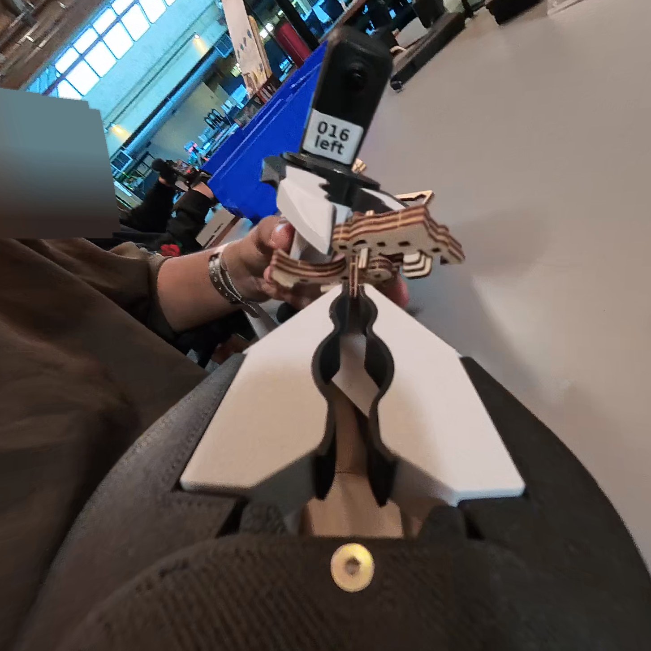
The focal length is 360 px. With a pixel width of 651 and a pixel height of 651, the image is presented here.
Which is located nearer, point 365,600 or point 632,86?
point 365,600

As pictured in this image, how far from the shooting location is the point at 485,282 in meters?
0.20

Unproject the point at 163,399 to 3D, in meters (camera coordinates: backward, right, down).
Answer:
(-0.342, -0.145, 0.066)

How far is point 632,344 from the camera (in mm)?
130

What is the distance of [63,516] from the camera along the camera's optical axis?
215mm

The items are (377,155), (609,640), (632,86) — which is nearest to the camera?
(609,640)

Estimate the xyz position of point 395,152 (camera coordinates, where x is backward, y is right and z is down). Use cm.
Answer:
(-42.5, 8.6, -21.1)

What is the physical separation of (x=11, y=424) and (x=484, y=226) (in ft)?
1.04

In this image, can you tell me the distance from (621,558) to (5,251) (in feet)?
1.33

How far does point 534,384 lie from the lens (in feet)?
0.49

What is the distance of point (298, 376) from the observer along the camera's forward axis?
89 mm

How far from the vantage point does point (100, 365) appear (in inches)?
12.42

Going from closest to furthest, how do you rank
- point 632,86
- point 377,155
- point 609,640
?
1. point 609,640
2. point 632,86
3. point 377,155

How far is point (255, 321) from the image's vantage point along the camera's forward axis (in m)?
0.42

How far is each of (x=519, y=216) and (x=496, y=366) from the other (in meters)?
0.11

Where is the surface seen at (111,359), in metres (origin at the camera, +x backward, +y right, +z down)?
(-0.327, -0.181, 0.028)

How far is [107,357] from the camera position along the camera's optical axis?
0.33 meters

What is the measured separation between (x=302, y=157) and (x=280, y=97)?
2.450 ft

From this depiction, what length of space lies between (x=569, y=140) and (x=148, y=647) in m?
0.30

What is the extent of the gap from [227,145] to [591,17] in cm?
105.9

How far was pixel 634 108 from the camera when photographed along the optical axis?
0.641 ft

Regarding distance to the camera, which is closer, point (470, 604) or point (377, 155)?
point (470, 604)

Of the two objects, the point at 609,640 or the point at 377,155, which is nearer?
the point at 609,640
